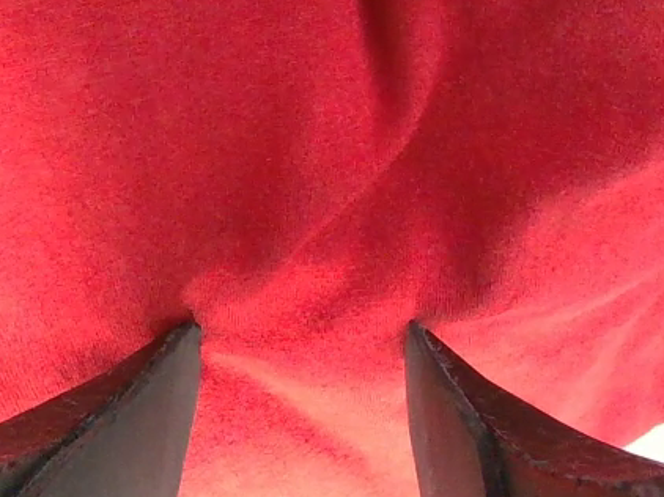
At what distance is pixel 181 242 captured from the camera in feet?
0.43

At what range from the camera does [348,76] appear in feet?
0.42

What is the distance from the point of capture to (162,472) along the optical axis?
114mm

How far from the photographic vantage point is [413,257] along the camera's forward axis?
14.6cm

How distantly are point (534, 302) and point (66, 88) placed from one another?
119 mm

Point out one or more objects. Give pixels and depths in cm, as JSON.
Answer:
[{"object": "red t-shirt", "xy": [277, 109], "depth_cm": 12.6}]

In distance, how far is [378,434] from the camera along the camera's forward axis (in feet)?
0.57

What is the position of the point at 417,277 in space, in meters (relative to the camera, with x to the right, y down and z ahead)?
(0.020, 0.007, 0.148)

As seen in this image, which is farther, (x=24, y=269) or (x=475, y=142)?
(x=475, y=142)

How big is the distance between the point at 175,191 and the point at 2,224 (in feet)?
0.11

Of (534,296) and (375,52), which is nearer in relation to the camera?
(375,52)

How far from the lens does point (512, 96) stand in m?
0.14

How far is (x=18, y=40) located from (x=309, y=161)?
2.30 inches

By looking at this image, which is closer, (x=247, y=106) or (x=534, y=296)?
(x=247, y=106)

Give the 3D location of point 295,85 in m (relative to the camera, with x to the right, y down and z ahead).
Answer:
(-0.008, -0.033, 0.125)

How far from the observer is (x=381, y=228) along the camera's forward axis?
0.14 m

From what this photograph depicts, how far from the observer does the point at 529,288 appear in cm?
15.5

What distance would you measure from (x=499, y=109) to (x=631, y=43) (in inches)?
1.36
